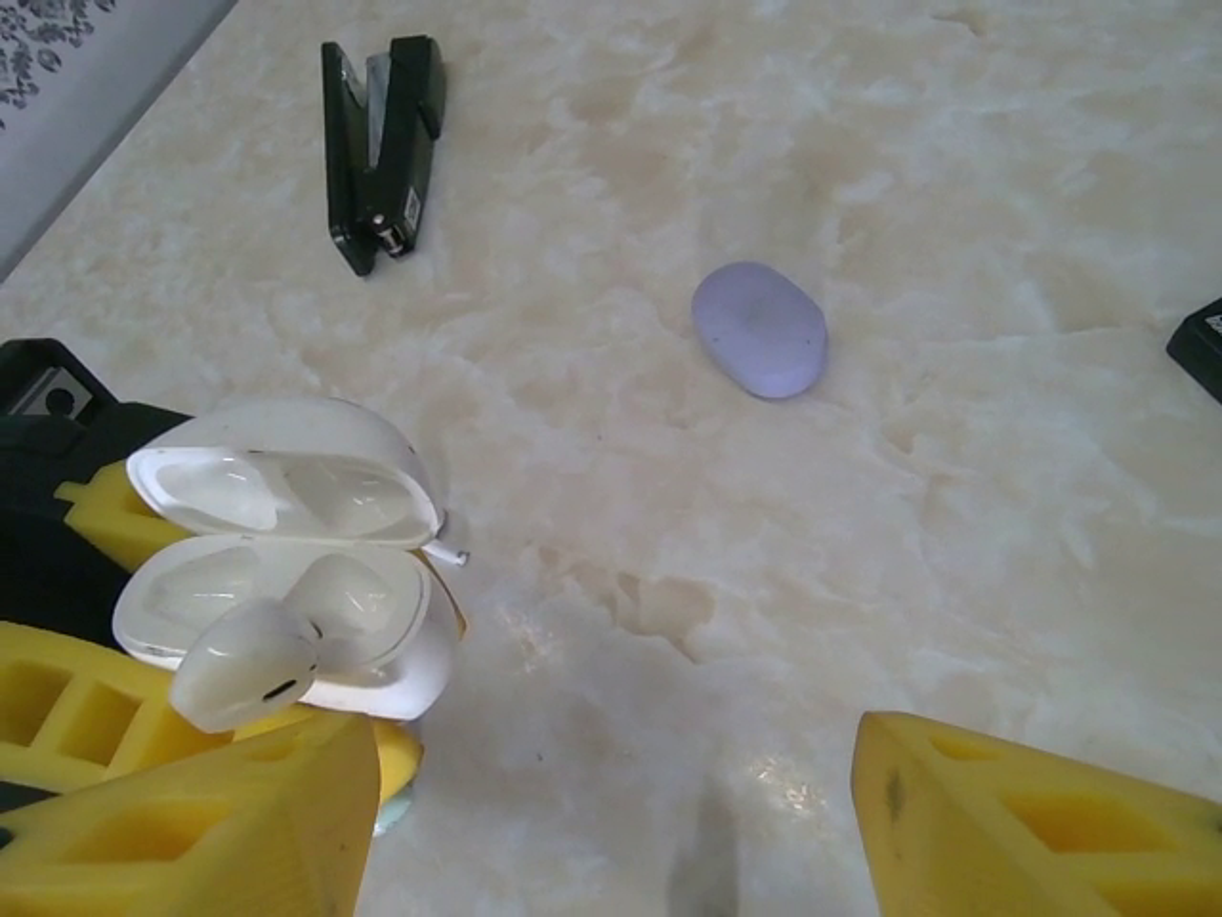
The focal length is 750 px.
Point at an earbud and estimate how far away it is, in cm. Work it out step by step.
Pixel: (252, 663)
Edges: (207, 630), (282, 706)
Span in the image = √((282 − 207)² + (706 − 630)²) = 107 px
Actual span ≈ 1.3 cm
Depth = focal length × actual span / span in the image = 750 × 1.3 / 107 = 9.1 cm
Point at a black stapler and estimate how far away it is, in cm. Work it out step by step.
Pixel: (384, 119)
Edges: (327, 159), (432, 154)
Span in the image = √((432 − 327)² + (159 − 154)²) = 105 px
Actual span ≈ 5.6 cm
Depth = focal length × actual span / span in the image = 750 × 5.6 / 105 = 40.0 cm
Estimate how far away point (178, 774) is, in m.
0.07
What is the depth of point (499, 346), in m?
0.36
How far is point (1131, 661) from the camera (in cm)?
23.4
